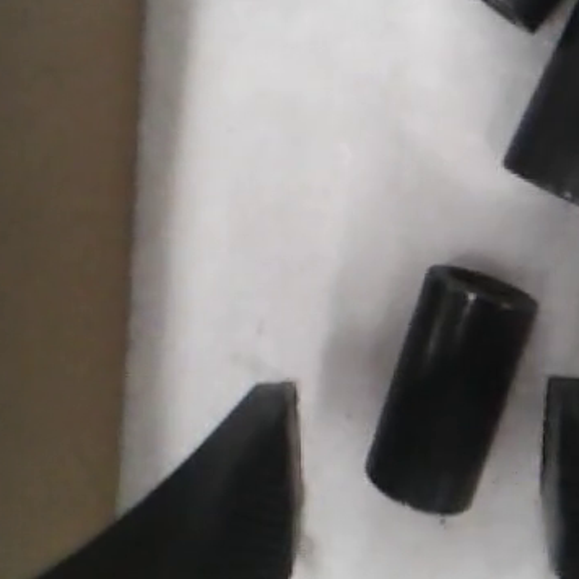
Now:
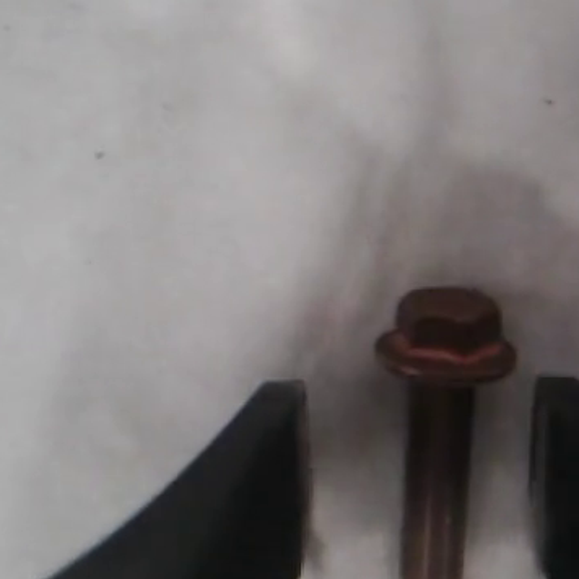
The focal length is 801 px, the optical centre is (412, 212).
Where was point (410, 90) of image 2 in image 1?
out of view
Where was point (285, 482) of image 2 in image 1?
on the gripper
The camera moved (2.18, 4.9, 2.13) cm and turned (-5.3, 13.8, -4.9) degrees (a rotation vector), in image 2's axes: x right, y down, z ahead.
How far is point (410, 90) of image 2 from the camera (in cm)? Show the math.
In image 1: out of view, so can't triangulate
Depth: about 12.0 cm
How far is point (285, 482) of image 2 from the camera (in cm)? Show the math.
In image 1: it moves with the camera, so can't triangulate
Depth: about 10.0 cm
